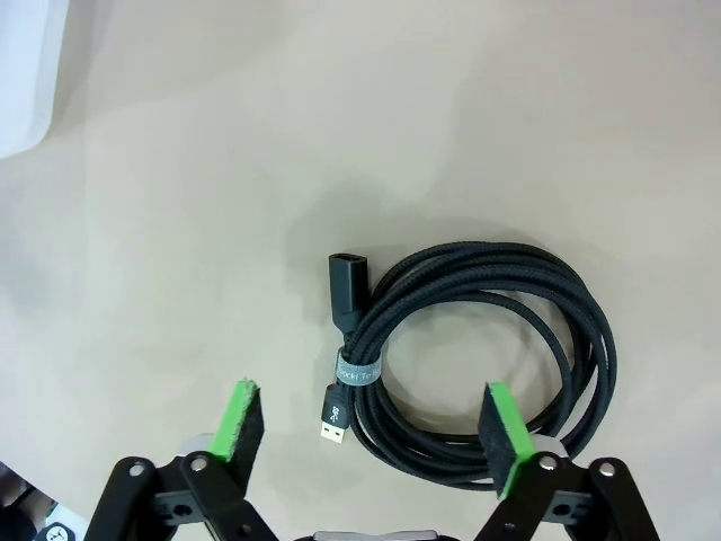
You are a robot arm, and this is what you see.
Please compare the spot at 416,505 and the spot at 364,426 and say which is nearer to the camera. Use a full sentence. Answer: When the spot at 416,505 and the spot at 364,426 are compared by distance to the camera, the closer is the spot at 364,426.
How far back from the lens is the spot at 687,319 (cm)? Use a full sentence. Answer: The depth at the spot at 687,319 is 15.9 cm.
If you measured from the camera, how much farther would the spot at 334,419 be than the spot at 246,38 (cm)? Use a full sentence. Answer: The spot at 334,419 is more remote from the camera than the spot at 246,38 by 3.8 cm.
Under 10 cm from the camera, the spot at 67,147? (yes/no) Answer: no
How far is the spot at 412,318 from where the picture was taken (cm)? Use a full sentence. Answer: The spot at 412,318 is at a depth of 18.1 cm.
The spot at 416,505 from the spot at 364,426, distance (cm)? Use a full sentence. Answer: The straight-line distance between the spot at 416,505 and the spot at 364,426 is 7.9 cm.
